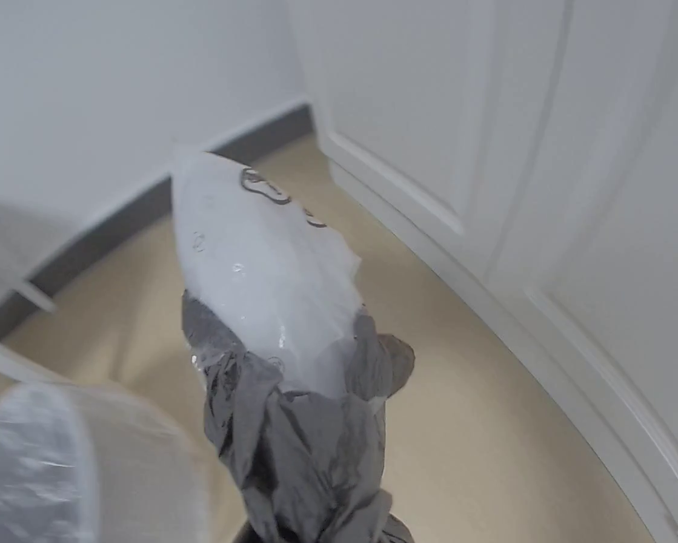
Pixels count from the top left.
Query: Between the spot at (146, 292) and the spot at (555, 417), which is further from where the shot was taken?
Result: The spot at (146, 292)
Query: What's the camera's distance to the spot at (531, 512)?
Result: ~12 inches
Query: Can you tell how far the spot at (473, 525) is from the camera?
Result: ~12 inches
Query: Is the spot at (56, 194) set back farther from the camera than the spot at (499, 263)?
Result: Yes
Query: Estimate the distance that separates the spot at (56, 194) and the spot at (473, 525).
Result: ~37 inches
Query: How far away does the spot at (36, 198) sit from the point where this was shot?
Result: ~19 inches
